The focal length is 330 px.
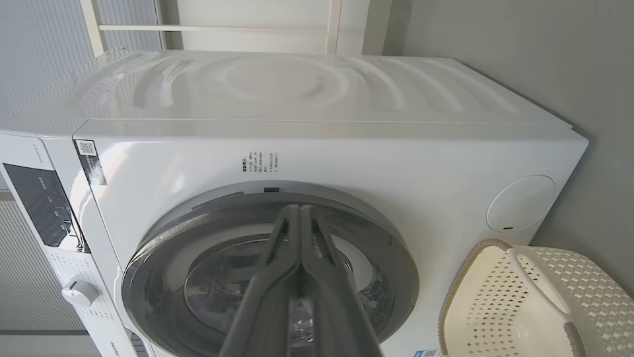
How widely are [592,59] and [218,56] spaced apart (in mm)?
593

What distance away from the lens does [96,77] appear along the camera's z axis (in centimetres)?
48.6

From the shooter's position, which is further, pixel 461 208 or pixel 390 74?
pixel 390 74

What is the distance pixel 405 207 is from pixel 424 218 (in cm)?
3.9

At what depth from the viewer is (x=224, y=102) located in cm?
44.1

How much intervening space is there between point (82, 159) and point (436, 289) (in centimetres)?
57.8

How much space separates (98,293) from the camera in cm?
50.4

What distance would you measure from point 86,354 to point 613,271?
2.04 metres

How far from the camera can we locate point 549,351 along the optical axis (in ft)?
1.81

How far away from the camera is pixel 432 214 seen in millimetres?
475

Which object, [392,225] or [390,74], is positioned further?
[390,74]

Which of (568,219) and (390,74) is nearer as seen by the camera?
(568,219)

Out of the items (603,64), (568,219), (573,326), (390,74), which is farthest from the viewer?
(390,74)

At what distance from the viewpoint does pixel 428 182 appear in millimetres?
439

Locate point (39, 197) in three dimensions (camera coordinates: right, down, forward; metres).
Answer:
(-0.360, 0.026, 0.390)

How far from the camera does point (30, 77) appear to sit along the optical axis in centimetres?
94.7

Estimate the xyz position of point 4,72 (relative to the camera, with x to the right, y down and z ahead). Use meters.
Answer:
(-1.005, -0.340, 0.924)

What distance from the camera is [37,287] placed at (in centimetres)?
140.7

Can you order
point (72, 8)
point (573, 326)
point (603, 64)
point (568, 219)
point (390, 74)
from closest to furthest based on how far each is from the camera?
1. point (573, 326)
2. point (603, 64)
3. point (568, 219)
4. point (390, 74)
5. point (72, 8)

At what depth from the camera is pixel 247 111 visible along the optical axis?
422 millimetres

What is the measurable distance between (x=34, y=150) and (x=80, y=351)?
1735mm

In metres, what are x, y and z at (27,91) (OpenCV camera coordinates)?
(-0.967, -0.289, 0.977)

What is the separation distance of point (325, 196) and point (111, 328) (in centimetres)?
48.3
